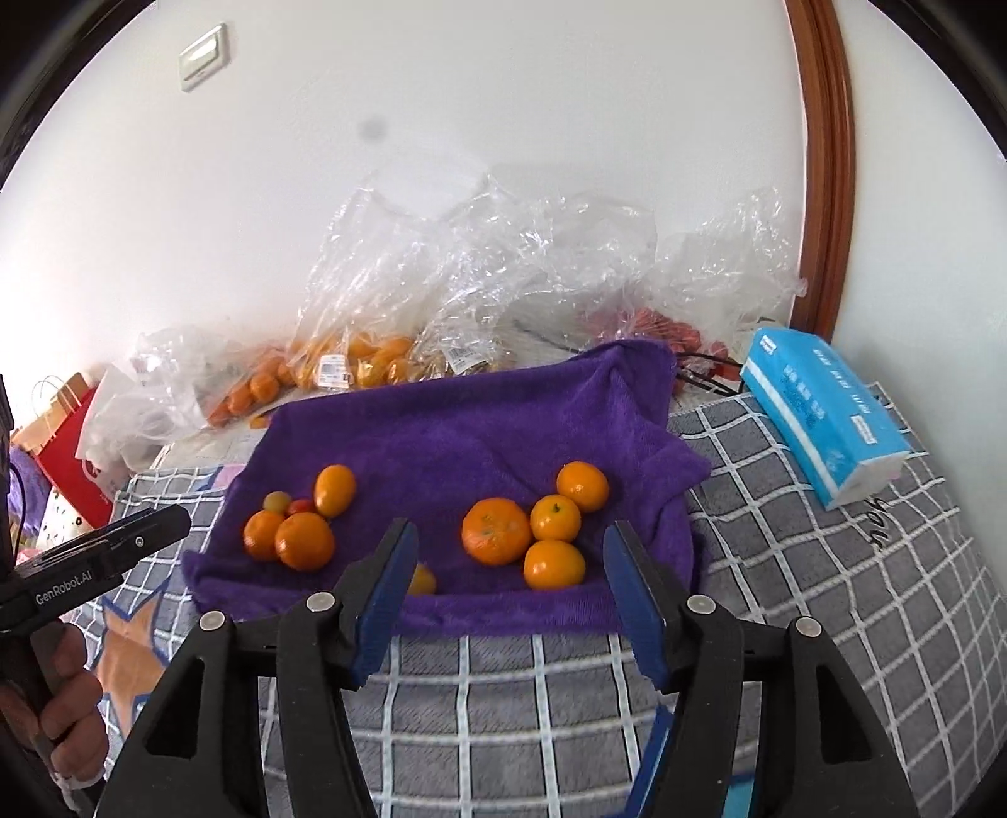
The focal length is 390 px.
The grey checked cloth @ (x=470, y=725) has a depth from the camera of 0.16 m.
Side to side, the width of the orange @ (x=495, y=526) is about 0.04 m.
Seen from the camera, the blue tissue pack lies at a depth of 0.24 m.
